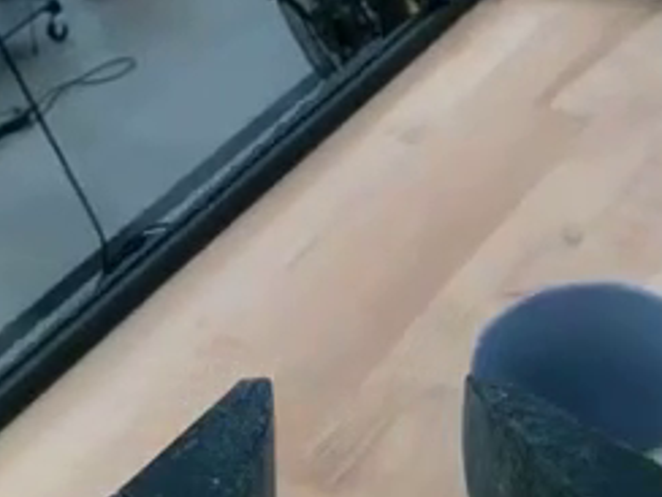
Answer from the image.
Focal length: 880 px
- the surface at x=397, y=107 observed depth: 2.1 ft
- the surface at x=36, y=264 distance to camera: 7.0 ft
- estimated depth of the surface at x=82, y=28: 10.2 ft
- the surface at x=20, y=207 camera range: 7.7 ft
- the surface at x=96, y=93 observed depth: 8.9 ft
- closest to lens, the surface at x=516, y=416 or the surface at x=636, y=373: the surface at x=516, y=416
